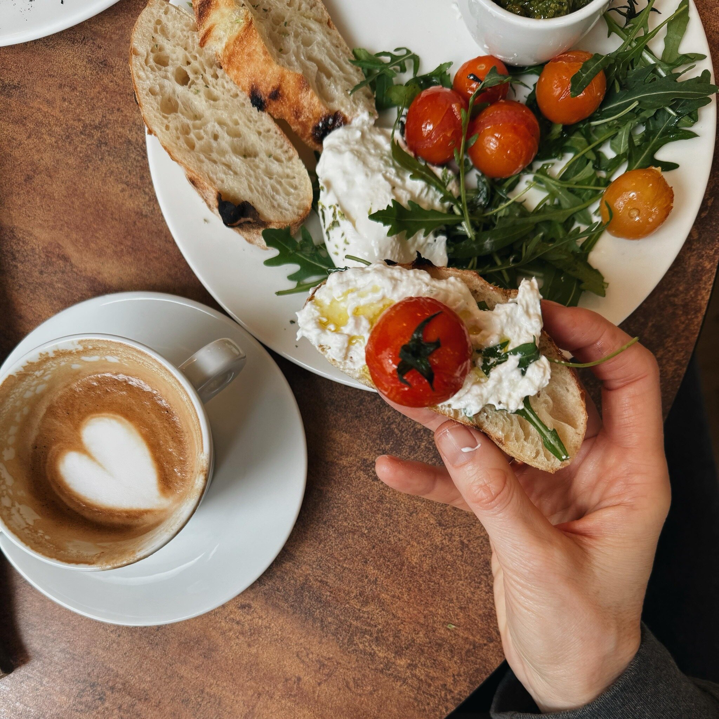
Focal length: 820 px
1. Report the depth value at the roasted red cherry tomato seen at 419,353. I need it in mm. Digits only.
250
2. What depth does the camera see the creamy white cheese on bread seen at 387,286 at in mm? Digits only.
271
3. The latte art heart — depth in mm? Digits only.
328
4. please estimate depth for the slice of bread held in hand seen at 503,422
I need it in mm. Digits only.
293
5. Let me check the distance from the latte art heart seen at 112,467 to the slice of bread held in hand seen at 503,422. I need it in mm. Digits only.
156
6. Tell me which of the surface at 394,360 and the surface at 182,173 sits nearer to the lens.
surface at 394,360
